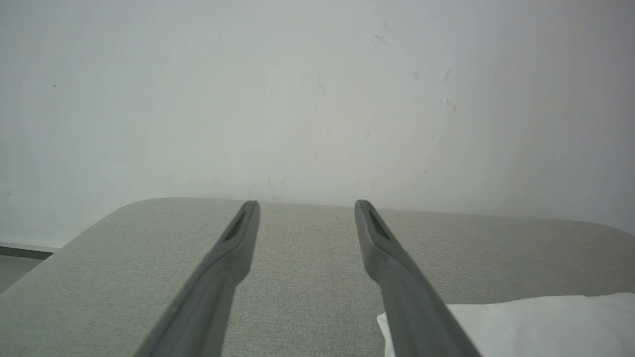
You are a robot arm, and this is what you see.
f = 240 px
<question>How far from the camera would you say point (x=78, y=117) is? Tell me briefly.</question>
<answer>Looks like 56.4 centimeters.</answer>
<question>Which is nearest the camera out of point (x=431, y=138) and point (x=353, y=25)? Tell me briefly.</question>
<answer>Point (x=353, y=25) is nearer.</answer>
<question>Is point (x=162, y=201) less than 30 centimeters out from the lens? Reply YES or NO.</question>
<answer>NO.</answer>
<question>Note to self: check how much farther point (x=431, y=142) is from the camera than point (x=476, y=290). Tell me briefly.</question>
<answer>It's 28.2 centimeters deeper.</answer>
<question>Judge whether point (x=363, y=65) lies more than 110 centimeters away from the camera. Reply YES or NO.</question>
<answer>NO.</answer>
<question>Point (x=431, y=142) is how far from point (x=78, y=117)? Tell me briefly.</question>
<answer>Just about 84.4 centimeters.</answer>
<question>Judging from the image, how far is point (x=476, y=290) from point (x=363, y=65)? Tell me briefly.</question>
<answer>They're about 42.8 centimeters apart.</answer>
